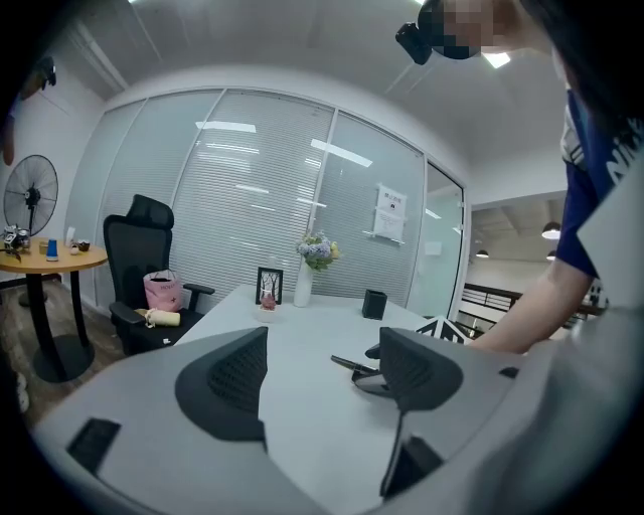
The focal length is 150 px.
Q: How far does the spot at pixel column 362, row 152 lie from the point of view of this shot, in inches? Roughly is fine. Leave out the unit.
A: 46
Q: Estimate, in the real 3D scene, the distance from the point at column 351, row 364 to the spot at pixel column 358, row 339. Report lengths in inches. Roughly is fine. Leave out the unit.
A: 6
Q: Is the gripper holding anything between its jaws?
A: No, the gripper does not appear to be holding anything.
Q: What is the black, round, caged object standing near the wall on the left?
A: An electric fan
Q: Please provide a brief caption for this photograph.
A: Gripper above a white office desk
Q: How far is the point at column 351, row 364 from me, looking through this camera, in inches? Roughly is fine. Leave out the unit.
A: 12
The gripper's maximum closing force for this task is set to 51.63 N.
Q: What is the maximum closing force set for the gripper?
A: The maximum closing force is set to 51.63 N.
